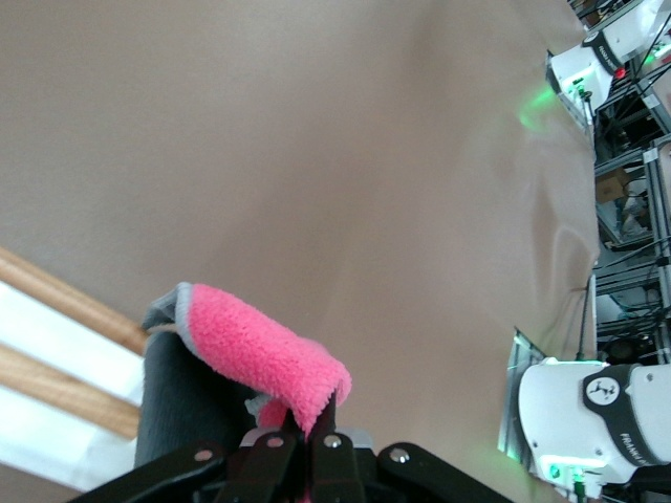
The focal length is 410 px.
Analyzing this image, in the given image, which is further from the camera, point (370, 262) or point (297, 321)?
point (370, 262)

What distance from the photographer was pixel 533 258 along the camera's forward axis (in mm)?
759

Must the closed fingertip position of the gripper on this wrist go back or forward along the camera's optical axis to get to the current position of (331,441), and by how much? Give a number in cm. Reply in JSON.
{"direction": "back", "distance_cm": 4.7}

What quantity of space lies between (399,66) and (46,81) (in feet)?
1.730

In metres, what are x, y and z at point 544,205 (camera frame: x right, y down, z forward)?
(0.440, -0.107, 0.863)

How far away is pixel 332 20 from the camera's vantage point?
2.027 ft

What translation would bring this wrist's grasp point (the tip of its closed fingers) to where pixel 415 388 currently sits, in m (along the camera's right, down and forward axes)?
(0.101, 0.094, 0.314)

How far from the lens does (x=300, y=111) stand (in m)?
0.511

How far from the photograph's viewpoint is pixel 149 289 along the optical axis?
33.7 centimetres

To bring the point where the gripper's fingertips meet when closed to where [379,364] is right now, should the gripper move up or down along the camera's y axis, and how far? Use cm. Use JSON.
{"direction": "down", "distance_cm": 5.9}

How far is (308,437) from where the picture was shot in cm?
12.9

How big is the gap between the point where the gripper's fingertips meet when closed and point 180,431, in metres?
0.050

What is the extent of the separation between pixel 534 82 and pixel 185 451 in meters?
1.237

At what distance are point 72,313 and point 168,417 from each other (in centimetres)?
10.3

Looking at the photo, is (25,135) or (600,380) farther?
(600,380)

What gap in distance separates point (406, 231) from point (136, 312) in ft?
1.169

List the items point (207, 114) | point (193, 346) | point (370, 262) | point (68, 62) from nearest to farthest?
point (193, 346), point (68, 62), point (207, 114), point (370, 262)

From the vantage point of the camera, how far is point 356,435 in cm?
13.0

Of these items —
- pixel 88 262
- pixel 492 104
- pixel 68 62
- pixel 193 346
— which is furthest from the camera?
pixel 492 104

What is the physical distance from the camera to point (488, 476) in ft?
1.655

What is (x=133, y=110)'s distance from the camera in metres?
0.379

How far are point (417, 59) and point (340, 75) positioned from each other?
232mm

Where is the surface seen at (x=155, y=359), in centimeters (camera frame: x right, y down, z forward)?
(-7.4, 4.2, 16.3)

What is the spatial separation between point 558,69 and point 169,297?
4.503 ft

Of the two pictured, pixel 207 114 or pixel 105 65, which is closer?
pixel 105 65

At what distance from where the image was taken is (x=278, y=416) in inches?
5.57

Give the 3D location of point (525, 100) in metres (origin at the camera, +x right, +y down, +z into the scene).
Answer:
(0.464, -0.388, 1.002)
